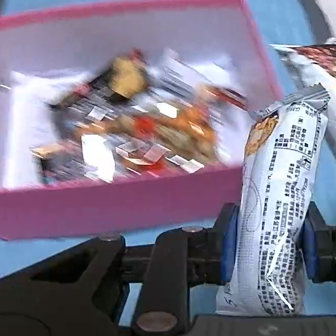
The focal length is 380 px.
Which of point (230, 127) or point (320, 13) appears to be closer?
point (230, 127)

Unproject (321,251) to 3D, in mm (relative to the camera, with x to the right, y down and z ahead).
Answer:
(42, 25, 100)

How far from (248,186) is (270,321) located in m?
0.079

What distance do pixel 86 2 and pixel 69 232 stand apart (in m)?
0.362

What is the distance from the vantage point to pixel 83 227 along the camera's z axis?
1.160 ft

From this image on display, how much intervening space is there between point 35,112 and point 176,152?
0.184 meters

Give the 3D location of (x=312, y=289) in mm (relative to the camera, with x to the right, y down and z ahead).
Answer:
(131, 118, 331)

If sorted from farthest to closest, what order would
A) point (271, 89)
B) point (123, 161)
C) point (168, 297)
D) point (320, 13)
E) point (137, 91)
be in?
point (320, 13)
point (137, 91)
point (123, 161)
point (271, 89)
point (168, 297)

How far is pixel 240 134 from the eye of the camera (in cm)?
41.6

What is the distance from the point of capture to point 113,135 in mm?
370

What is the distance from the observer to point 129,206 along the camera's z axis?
318 mm

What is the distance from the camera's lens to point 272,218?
0.420ft

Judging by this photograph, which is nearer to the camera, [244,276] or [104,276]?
[104,276]

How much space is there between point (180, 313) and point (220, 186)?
0.790 feet

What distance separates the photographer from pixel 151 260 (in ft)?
0.304

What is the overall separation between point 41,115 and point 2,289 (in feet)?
1.256

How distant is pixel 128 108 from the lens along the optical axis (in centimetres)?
39.7

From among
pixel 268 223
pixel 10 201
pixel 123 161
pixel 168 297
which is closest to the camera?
pixel 168 297

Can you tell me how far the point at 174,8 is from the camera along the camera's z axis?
386 millimetres

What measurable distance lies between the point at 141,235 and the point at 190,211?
0.194 feet

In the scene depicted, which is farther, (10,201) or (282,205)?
(10,201)

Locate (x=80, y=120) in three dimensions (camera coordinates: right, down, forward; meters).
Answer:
(-0.093, -0.047, 0.393)

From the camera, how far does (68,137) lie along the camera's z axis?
395 millimetres
